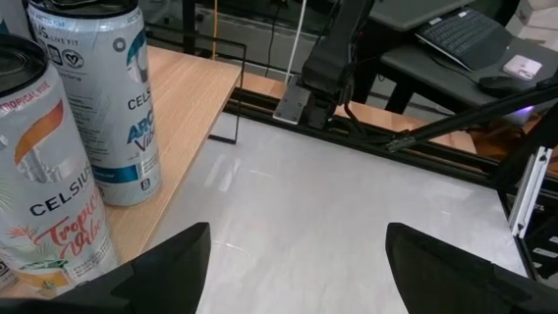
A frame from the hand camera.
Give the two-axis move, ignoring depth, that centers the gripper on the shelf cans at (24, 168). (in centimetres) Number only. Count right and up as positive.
[-10.7, 1.7]
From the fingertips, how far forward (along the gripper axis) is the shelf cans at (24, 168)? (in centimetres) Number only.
2.2
